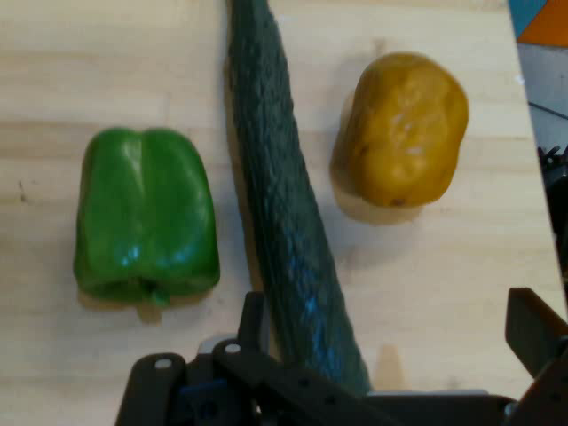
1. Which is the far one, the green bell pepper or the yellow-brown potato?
the yellow-brown potato
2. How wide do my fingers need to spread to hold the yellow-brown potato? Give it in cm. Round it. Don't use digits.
six centimetres
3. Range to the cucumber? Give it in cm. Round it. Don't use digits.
twenty-six centimetres
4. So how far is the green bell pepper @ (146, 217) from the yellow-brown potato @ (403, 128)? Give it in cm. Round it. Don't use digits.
thirteen centimetres
